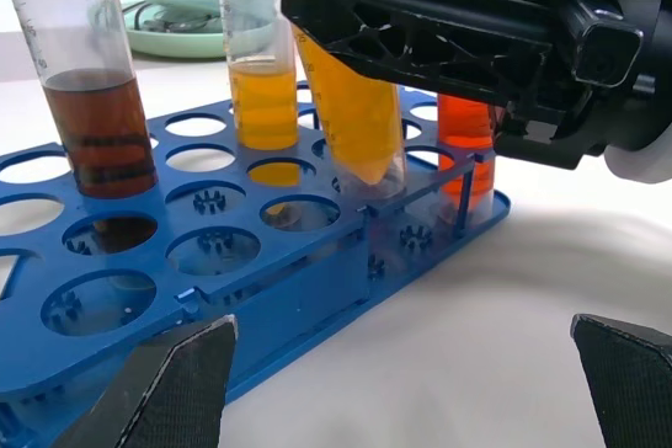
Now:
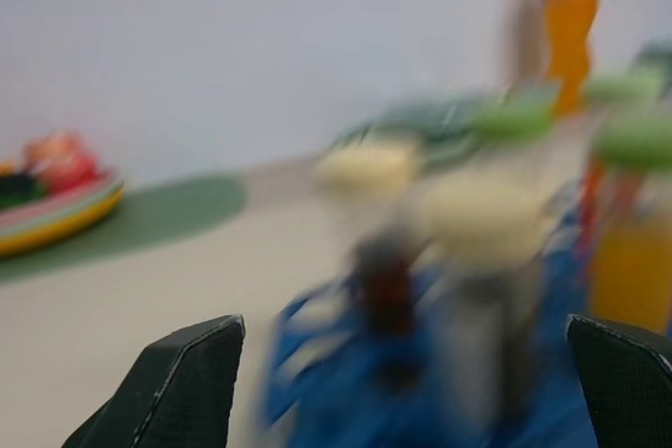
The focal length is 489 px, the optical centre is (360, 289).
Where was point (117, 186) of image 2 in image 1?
out of view
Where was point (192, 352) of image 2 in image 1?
on the gripper
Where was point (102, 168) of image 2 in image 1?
out of view
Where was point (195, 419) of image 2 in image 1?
on the gripper
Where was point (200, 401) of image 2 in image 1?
on the gripper
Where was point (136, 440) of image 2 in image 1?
on the gripper
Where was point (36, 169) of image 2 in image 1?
out of view
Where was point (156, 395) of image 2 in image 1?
on the gripper
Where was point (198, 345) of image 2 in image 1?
on the gripper
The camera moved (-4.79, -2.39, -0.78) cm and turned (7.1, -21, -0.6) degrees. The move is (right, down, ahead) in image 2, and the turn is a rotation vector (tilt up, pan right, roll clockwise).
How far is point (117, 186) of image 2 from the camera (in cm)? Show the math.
Same point in image 1: out of view, so can't triangulate
Depth by eye ≈ 56.2 cm
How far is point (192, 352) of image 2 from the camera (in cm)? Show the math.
Same point in image 1: it moves with the camera, so can't triangulate
Depth by eye ≈ 7.5 cm
